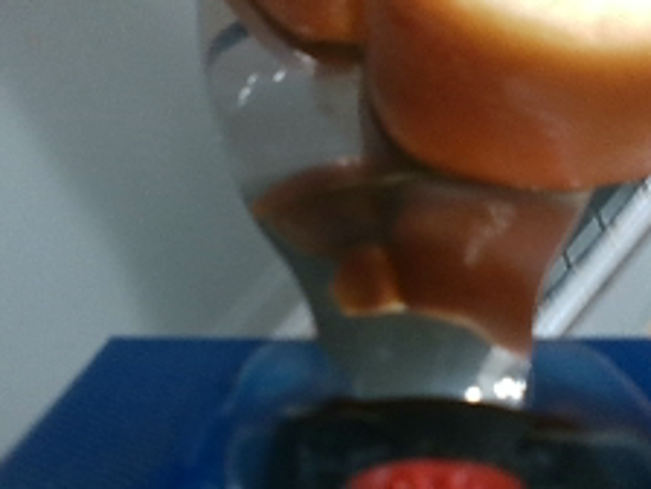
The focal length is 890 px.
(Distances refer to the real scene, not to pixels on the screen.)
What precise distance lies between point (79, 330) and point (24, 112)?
5.2cm

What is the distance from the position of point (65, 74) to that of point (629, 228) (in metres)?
0.224

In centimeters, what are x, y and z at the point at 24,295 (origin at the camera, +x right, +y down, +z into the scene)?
(-6.0, 1.0, 17.9)

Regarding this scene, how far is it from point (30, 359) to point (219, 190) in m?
0.050

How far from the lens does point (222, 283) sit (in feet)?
0.576

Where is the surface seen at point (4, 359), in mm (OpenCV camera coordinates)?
(-63, 22, 175)

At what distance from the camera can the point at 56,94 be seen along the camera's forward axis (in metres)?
0.195

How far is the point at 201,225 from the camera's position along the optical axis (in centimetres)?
18.1

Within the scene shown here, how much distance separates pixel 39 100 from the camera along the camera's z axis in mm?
195

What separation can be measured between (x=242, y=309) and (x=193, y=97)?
0.049 metres

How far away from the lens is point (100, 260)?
7.09 inches

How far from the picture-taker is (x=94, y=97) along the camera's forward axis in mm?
194

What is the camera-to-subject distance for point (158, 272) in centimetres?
17.8

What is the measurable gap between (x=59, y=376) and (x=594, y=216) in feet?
0.743

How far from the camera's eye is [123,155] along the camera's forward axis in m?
0.188

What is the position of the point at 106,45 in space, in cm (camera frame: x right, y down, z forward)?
(-4.9, -4.4, 19.9)

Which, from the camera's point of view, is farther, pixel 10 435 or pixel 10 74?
pixel 10 74

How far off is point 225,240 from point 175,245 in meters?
0.010

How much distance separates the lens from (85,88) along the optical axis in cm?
19.5
